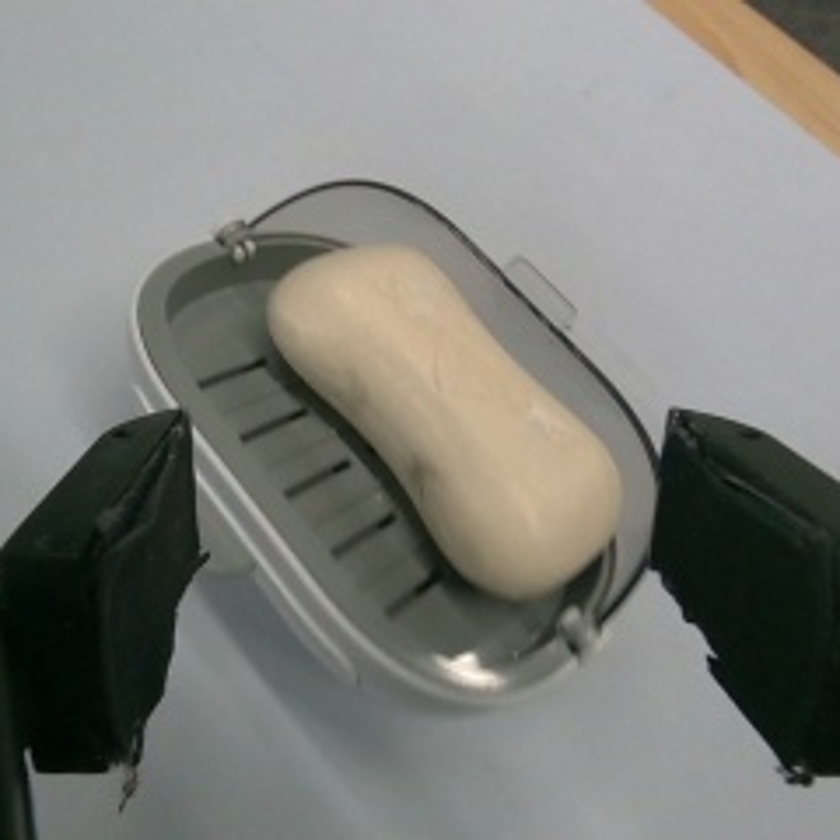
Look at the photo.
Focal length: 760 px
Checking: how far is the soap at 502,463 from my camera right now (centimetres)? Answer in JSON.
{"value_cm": 16.1}
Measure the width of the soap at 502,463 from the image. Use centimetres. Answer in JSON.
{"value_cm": 3.8}
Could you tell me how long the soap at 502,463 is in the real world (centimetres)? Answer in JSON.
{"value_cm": 9.5}
